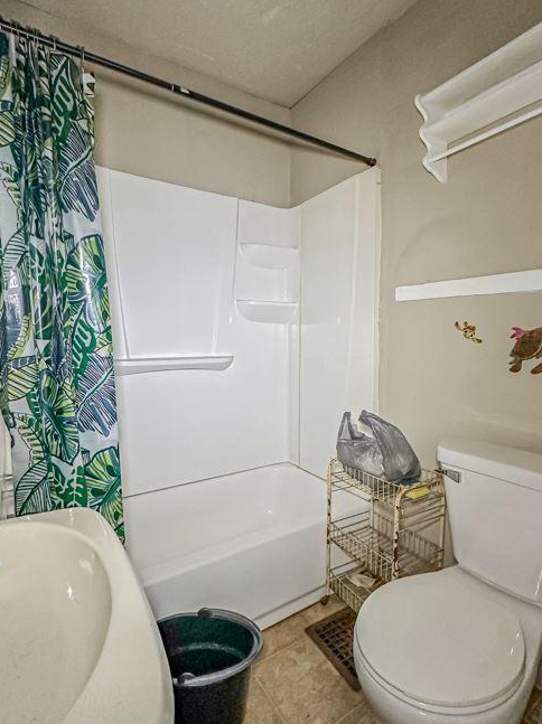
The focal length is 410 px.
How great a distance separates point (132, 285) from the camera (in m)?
2.00

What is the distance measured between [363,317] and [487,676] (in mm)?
1403

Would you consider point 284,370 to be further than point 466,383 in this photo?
Yes

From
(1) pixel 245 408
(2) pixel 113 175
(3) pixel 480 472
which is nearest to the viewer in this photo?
(3) pixel 480 472

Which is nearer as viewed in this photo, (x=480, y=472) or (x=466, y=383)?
(x=480, y=472)

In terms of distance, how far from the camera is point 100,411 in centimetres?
147

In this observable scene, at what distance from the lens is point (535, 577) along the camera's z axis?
1.11 m

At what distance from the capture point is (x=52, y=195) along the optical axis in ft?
4.62

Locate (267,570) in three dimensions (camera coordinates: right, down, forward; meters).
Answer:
(-0.01, 0.82, 1.62)

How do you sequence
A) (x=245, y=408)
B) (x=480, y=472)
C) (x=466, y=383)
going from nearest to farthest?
(x=480, y=472) < (x=466, y=383) < (x=245, y=408)

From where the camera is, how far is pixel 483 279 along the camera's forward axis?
4.75ft

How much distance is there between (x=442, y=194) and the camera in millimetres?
1595

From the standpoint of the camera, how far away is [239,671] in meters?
1.18

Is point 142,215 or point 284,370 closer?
point 142,215

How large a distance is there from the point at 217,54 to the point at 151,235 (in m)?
0.95

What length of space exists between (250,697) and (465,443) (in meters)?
1.13

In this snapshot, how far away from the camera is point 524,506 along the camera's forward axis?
114cm

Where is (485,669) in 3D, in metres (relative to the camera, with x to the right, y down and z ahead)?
(0.49, 0.70, 0.92)

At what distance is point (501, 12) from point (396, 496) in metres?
1.70

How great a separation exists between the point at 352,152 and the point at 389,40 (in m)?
0.49

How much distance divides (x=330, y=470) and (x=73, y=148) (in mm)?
1552

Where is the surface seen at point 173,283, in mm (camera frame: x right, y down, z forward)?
(-498, -402, 2111)

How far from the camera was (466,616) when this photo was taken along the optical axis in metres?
1.08
